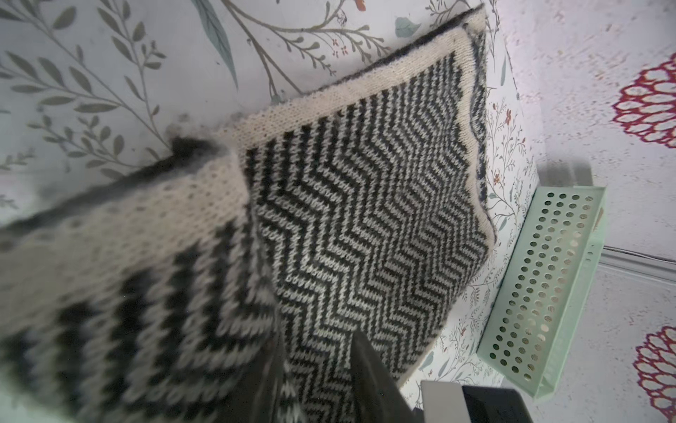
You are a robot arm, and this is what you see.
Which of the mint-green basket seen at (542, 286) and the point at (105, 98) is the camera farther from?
mint-green basket seen at (542, 286)

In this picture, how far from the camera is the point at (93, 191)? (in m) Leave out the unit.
0.097

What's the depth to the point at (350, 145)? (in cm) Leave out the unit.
14.7

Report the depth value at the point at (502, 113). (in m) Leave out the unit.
0.273

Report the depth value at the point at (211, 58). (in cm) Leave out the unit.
11.2

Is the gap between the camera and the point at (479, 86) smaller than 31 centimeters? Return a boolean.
true

